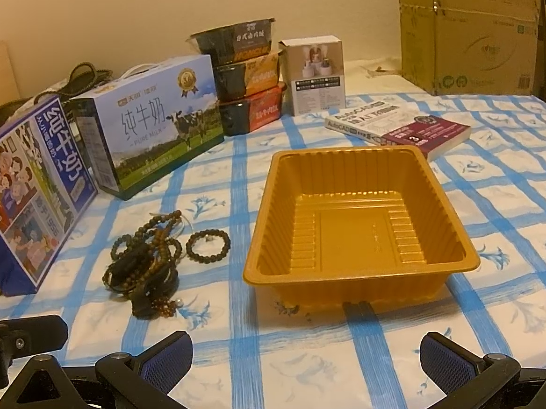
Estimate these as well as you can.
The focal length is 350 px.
width of the orange plastic tray seen at (260, 274): 21.1 cm
farther object (the orange plastic tray seen at (260, 274) | the cardboard box seen at (471, 31)): The cardboard box
the cardboard box seen at (471, 31) to the book seen at (401, 128) straight line: 49.2 cm
